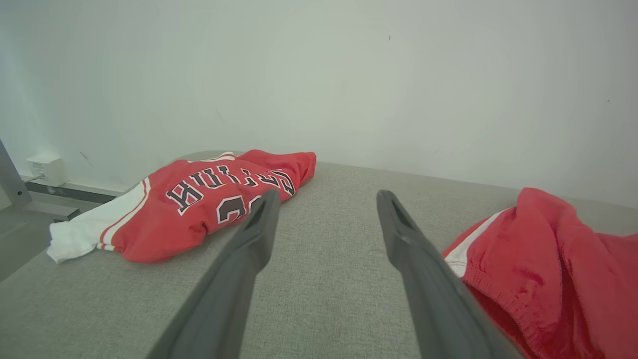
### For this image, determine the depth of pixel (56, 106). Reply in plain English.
The image puts pixel (56, 106) at a depth of 66.7 cm.

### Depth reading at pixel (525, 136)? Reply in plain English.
From the lens, pixel (525, 136) is about 60.3 cm away.

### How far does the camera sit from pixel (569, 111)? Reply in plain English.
The range from the camera to pixel (569, 111) is 56.8 cm.

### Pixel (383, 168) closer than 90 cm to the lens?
yes

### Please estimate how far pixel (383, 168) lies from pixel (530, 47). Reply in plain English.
The actual distance between pixel (383, 168) and pixel (530, 47) is close to 42.7 cm.

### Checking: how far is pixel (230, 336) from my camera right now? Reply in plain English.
The estimated depth of pixel (230, 336) from the camera is 6.0 cm.

